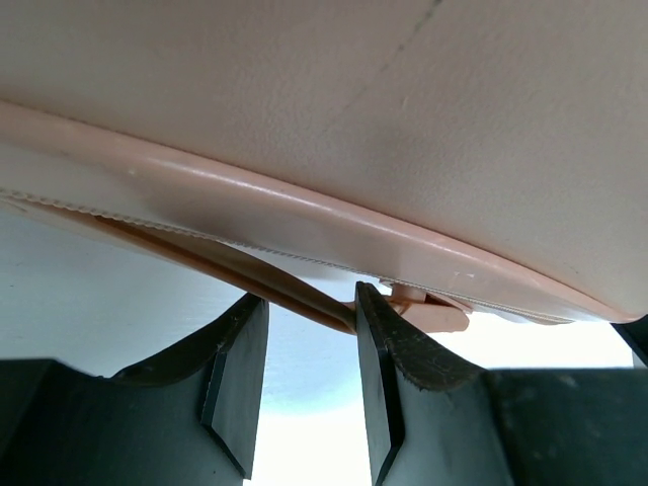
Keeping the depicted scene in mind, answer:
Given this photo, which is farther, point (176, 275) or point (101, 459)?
point (176, 275)

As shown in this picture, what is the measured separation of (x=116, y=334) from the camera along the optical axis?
15.9 centimetres

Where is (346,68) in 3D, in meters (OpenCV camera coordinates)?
(0.004, -0.033, 0.072)

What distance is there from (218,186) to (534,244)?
0.10 metres

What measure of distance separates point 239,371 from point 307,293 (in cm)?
4.1

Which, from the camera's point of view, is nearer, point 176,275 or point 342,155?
point 342,155

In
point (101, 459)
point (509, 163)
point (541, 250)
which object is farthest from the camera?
point (541, 250)

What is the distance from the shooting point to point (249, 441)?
0.356ft

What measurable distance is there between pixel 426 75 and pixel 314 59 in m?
0.02

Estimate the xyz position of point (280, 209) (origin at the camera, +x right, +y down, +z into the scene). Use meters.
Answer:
(-0.010, -0.009, 0.087)

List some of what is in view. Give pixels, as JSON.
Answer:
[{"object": "peach strip", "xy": [254, 278]}]

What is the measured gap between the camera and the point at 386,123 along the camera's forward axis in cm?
8.2

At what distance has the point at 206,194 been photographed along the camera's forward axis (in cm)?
8.2

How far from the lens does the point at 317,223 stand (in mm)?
92

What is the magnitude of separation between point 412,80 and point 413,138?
0.044 ft

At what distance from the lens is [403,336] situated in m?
0.09

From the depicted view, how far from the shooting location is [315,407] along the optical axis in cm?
21.4

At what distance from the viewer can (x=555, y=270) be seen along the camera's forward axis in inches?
5.18
